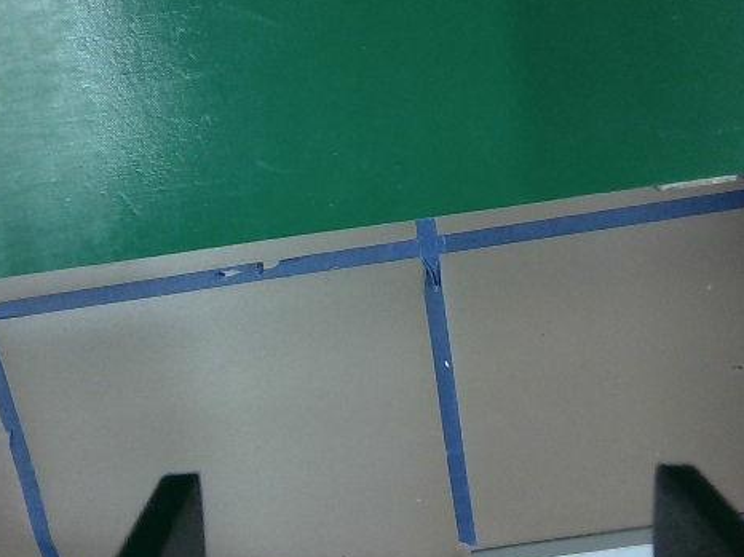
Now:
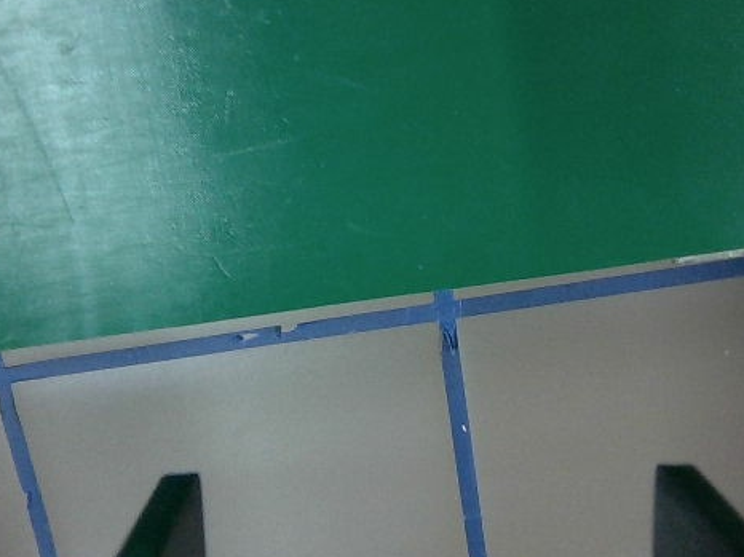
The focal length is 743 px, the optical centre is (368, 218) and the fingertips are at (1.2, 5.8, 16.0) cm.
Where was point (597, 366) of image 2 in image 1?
[580, 301]
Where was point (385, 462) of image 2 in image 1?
[368, 398]
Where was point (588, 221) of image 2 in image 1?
[572, 145]
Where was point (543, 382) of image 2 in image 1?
[526, 318]
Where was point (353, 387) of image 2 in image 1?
[336, 323]
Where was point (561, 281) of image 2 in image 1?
[545, 215]
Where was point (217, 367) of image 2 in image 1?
[199, 304]
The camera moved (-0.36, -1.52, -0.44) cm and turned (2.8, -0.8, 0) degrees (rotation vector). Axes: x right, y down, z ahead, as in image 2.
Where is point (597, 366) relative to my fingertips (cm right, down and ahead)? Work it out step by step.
Match in image 1: (580, 301)
Lens distortion: small
Without the rotation = (580, 301) rotated by (-2.8, 0.8, 0) degrees = (593, 338)
Parallax in y = 338 - 366 = -28 px
Pixels from centre = 338 - 218 = 120 px
Depth = (focal length · move down - pixels from centre · move ahead) / parallax = (743 · (-1.52) - 120 · (-0.44)) / (-28) = (-1129.36 - (-52.8)) / (-28) = -1076.56 / (-28) = 38.4 cm
Right of the camera = (x - centre x) · depth / focal length = (597 - 368) · 38.4 / 743 = 11.8 cm
Down from the camera = (y - centre y) · depth / focal length = (366 - 218) · 38.4 / 743 = 7.6 cm
From the fingertips = (right, down, depth) - fingertips = (11.8, 7.6, 38.4) - (1.2, 5.8, 16.0) = (10.6, 1.8, 22.4) cm
Between the fingers? no
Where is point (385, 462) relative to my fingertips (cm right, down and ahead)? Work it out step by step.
Match in image 1: (368, 398)
Lens distortion: small
Without the rotation = (368, 398) rotated by (-2.8, 0.8, 0) degrees = (378, 437)
Parallax in y = 437 - 462 = -25 px
Pixels from centre = 437 - 218 = 219 px
Depth = (focal length · move down - pixels from centre · move ahead) / parallax = (743 · (-1.52) - 219 · (-0.44)) / (-25) = (-1129.36 - (-96.36)) / (-25) = -1033 / (-25) = 41.3 cm
Right of the camera = (x - centre x) · depth / focal length = (385 - 368) · 41.3 / 743 = 0.9 cm
Down from the camera = (y - centre y) · depth / focal length = (462 - 218) · 41.3 / 743 = 13.6 cm
From the fingertips = (right, down, depth) - fingertips = (0.9, 13.6, 41.3) - (1.2, 5.8, 16.0) = (-0.3, 7.8, 25.3) cm
Between the fingers? no
